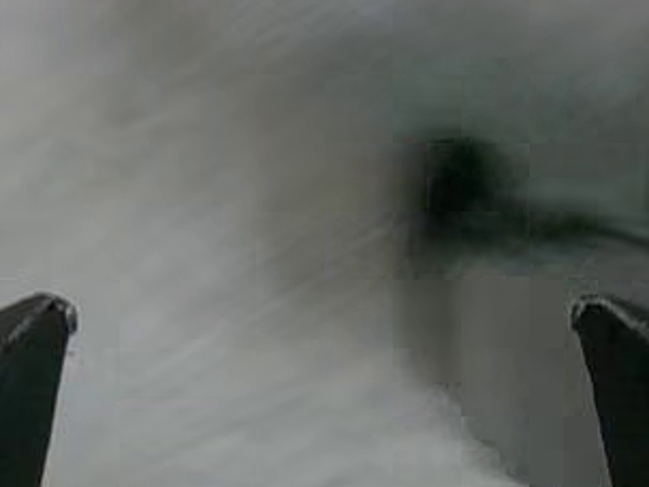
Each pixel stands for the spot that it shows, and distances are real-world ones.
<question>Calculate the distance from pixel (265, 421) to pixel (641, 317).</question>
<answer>62.4 cm.</answer>
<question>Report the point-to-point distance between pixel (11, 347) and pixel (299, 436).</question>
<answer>64.4 cm.</answer>
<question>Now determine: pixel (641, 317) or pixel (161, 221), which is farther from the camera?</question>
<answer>Pixel (161, 221).</answer>
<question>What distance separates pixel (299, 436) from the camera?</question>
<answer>71.6 cm.</answer>
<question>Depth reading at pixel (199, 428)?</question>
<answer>71.5 cm.</answer>
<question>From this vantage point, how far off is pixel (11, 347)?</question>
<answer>8.9 cm.</answer>
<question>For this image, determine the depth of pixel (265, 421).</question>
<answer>71.3 cm.</answer>
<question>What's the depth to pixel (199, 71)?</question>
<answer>64.8 cm.</answer>
